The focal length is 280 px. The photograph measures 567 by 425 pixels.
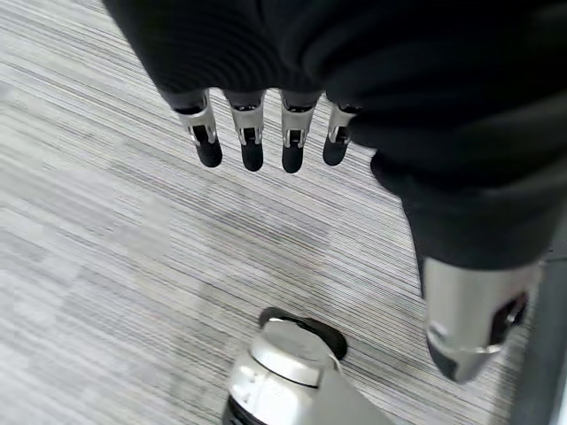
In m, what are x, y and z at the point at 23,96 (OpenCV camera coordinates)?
(-0.644, -0.315, 0.658)

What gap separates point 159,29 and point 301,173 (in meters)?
0.596

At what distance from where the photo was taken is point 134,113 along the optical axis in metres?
0.661

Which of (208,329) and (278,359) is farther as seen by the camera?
(208,329)

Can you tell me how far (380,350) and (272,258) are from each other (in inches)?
11.65

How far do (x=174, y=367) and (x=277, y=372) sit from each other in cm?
43.2

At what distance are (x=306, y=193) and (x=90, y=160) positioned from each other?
499 mm

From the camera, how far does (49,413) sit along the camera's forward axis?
526 mm

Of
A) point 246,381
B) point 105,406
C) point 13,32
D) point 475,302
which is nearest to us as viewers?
point 475,302

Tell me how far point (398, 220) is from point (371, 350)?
28.8cm

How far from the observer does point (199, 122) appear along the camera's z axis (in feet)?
0.499

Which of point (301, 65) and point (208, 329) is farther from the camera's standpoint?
point (208, 329)

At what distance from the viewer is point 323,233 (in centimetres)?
62.4

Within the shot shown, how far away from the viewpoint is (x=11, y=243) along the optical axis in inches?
23.13

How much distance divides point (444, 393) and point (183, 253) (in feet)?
2.024

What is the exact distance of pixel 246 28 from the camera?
63 mm

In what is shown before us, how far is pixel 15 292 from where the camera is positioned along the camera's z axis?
56.9 cm

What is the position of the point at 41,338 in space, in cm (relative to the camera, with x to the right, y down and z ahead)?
(-50.3, 22.3, 55.4)

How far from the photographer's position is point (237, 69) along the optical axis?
3.11 inches

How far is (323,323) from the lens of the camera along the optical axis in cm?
58.9

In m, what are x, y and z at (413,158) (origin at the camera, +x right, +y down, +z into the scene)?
(0.022, -0.012, 0.049)

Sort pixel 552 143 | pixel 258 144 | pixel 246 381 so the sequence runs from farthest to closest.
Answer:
pixel 246 381
pixel 258 144
pixel 552 143

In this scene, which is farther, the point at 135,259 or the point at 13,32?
the point at 13,32
